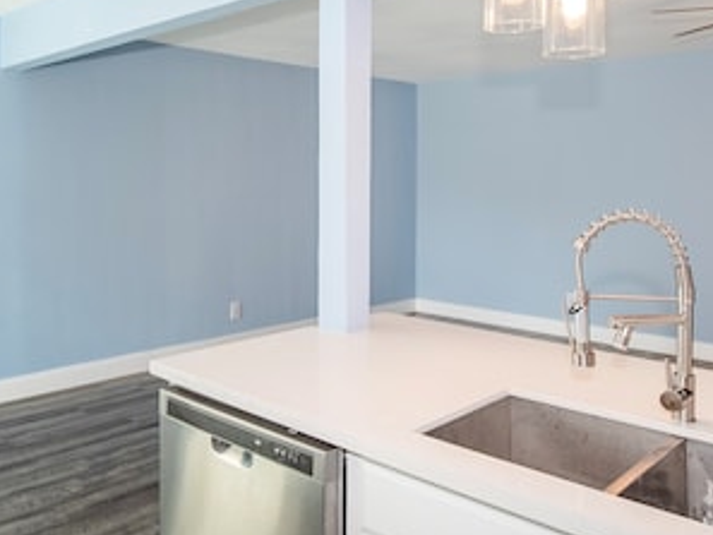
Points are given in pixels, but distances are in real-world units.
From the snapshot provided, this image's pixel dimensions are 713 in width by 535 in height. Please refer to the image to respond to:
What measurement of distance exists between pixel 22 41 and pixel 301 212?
2766mm

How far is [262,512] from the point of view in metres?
1.61

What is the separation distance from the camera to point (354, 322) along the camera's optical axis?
7.63 feet

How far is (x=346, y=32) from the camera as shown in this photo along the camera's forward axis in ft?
7.23

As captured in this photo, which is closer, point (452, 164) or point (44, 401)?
point (44, 401)

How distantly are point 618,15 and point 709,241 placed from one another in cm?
215

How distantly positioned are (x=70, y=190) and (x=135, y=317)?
1.03 m

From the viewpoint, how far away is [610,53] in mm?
5420

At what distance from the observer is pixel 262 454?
1.59m

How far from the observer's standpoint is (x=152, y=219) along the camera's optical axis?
468 centimetres

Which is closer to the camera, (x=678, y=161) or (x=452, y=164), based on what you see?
(x=678, y=161)

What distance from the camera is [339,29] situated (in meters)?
2.21

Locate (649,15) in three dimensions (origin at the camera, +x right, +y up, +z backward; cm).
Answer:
(164, 146, -402)

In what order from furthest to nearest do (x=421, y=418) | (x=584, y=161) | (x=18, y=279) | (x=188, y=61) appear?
(x=584, y=161), (x=188, y=61), (x=18, y=279), (x=421, y=418)

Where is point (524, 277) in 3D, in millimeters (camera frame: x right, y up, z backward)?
(1438, -36, -6437)

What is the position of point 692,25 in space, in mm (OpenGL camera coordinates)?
(2012, 1512, -4356)

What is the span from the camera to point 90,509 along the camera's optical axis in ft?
9.38

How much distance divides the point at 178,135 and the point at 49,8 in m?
1.50

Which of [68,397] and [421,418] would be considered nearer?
[421,418]

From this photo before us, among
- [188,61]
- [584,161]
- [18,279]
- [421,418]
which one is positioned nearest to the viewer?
[421,418]

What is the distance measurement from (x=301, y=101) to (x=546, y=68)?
6.94ft

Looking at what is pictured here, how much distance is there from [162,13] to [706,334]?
184 inches

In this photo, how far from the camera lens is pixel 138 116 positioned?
176 inches
